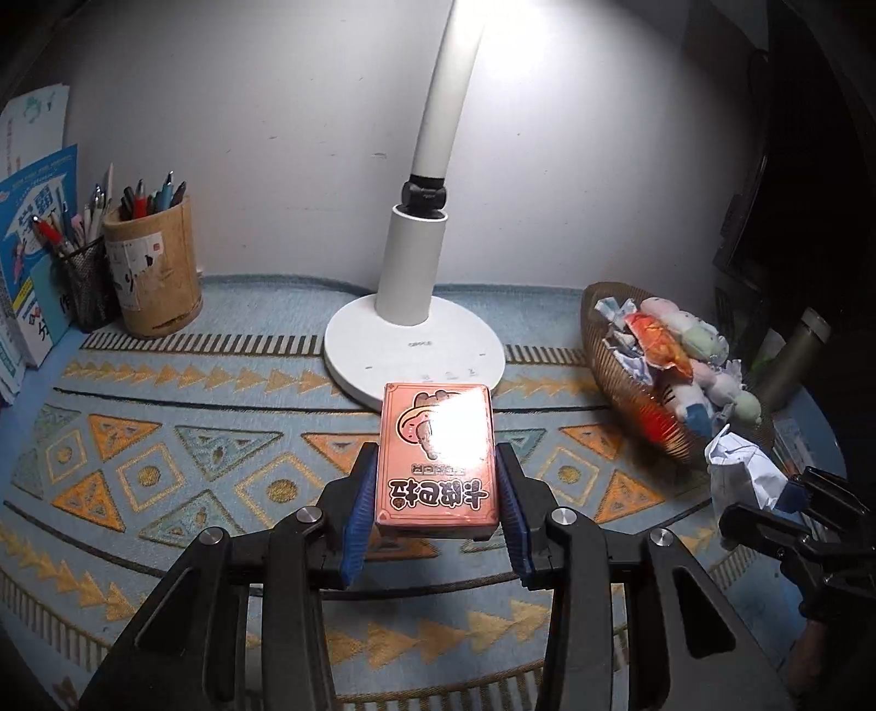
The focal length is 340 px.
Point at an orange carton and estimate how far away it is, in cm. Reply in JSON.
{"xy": [436, 465], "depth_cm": 10.7}
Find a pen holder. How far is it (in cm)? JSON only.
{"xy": [171, 287], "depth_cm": 23.4}
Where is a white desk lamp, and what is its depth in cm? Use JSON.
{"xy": [399, 334], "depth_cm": 29.3}
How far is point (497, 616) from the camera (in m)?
0.149
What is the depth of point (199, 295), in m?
0.283
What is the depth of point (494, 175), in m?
0.301
